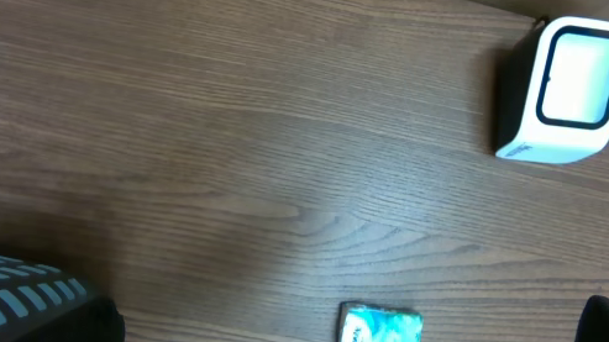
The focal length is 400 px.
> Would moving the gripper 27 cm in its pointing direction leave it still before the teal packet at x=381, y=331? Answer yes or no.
No.
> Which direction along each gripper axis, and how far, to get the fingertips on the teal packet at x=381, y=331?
49 mm to the right, 211 mm down, 195 mm forward.
